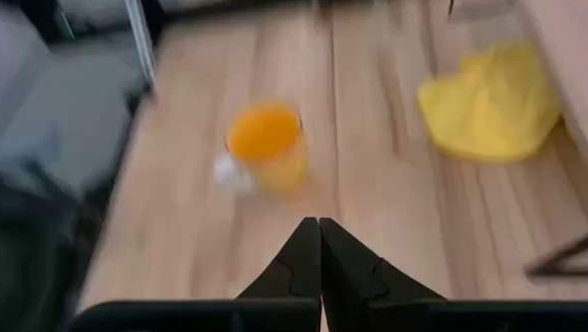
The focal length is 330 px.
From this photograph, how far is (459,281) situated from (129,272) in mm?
391

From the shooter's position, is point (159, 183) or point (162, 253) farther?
point (159, 183)

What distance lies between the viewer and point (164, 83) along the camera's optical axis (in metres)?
0.588

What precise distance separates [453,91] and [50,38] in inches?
30.88

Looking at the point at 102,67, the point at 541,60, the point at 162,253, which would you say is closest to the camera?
the point at 541,60

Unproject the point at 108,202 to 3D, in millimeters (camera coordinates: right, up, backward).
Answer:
(-275, -55, -482)

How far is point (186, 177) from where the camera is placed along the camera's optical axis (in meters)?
0.474

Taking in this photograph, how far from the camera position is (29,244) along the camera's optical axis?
46.9cm

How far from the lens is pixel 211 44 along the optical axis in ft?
2.016

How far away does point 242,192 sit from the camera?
17.36 inches

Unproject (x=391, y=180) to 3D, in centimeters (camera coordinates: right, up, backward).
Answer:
(12.0, -1.8, -40.6)

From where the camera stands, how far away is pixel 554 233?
0.339 meters

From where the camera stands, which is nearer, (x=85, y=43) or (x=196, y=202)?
(x=196, y=202)

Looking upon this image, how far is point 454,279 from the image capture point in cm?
33.8

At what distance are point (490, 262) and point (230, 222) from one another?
0.299m

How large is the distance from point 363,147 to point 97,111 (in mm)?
487

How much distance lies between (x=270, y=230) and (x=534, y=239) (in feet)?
0.947

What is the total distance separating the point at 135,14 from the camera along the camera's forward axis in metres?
0.591

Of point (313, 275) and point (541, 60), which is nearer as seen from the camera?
point (313, 275)

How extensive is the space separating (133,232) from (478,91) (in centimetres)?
49.8

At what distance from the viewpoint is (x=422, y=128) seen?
0.434 meters

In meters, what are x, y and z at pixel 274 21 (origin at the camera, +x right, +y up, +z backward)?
(-0.036, 0.263, -0.607)

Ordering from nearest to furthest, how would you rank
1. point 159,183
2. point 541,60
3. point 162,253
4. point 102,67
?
point 541,60 → point 162,253 → point 159,183 → point 102,67
